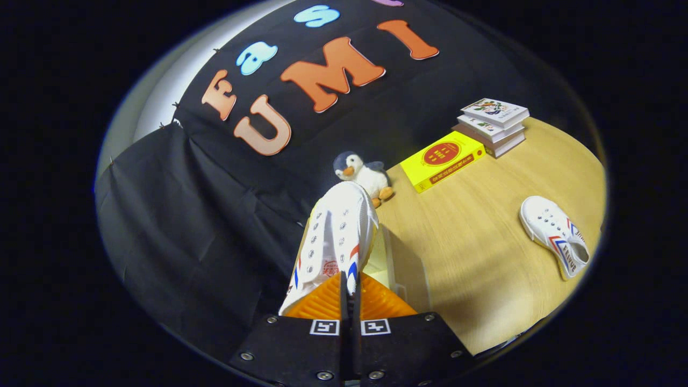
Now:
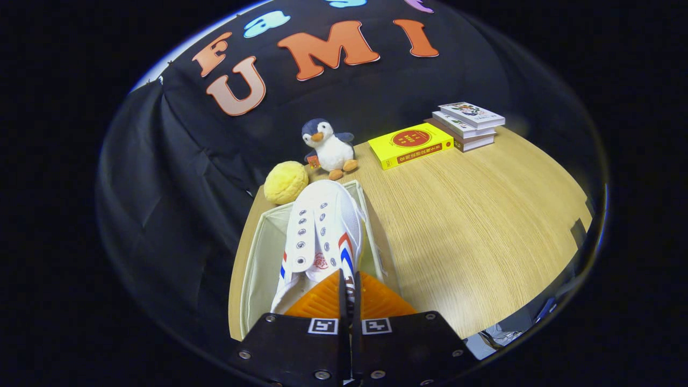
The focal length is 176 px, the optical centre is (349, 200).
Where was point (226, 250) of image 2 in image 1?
[283, 277]
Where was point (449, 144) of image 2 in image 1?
[480, 152]
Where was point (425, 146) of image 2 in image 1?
[457, 160]
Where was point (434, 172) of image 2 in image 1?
[467, 188]
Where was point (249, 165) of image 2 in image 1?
[296, 199]
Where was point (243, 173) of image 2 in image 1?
[292, 206]
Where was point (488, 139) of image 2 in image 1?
[518, 137]
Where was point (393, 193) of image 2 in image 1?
[429, 218]
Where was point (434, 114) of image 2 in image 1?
[459, 119]
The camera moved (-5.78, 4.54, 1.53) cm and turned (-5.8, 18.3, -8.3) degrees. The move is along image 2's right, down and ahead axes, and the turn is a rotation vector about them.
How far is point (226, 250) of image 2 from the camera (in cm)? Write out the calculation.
Match in image 1: (283, 277)
Lens distortion: too large to triangulate
Depth ~ 80.4 cm
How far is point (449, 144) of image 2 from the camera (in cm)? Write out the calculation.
Match in image 1: (480, 152)
Lens distortion: too large to triangulate
Depth ~ 48.7 cm
